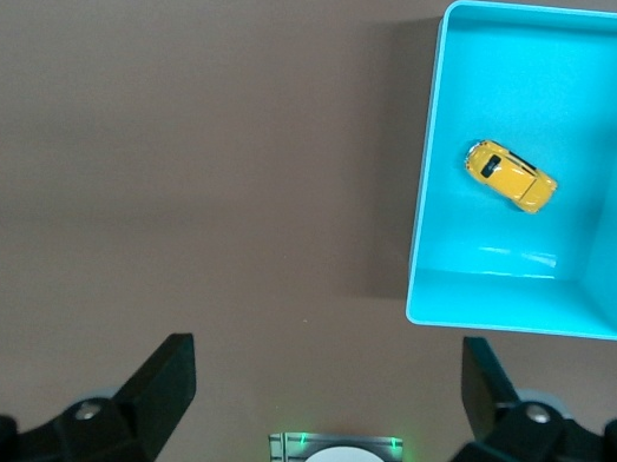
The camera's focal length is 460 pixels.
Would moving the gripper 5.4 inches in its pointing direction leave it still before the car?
yes
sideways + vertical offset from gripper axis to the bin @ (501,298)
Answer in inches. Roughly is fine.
right 7 inches, down 4 inches
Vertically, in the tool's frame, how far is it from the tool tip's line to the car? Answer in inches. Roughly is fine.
up 1 inch
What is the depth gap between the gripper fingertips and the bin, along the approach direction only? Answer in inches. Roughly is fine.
13 inches
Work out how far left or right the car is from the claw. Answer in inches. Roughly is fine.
right 7 inches
